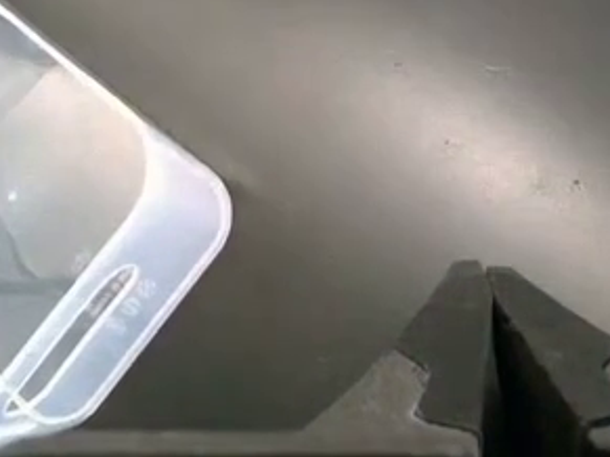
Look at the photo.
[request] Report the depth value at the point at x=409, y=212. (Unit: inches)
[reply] About 10.7 inches from the camera.
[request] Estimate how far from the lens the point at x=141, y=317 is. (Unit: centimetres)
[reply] Its depth is about 28.0 centimetres.
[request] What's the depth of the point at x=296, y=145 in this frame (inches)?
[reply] About 11.5 inches from the camera.
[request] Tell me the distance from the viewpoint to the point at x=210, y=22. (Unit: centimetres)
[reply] Estimated at 31.3 centimetres.
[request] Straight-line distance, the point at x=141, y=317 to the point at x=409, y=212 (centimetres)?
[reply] Estimated: 11.1 centimetres.
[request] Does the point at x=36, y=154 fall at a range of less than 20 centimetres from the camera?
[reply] No.
